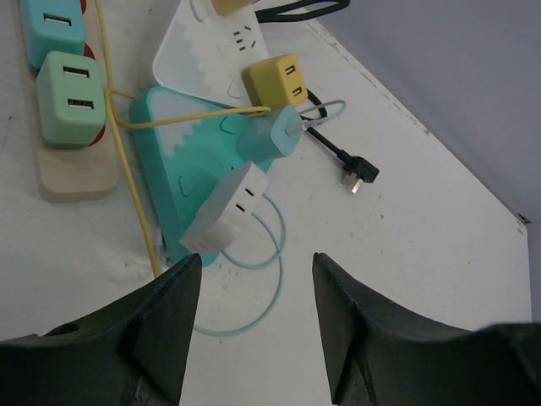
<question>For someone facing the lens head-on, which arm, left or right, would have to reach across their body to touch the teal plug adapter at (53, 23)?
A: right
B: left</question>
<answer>B: left</answer>
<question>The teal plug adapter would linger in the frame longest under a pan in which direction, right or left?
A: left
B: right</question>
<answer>A: left</answer>
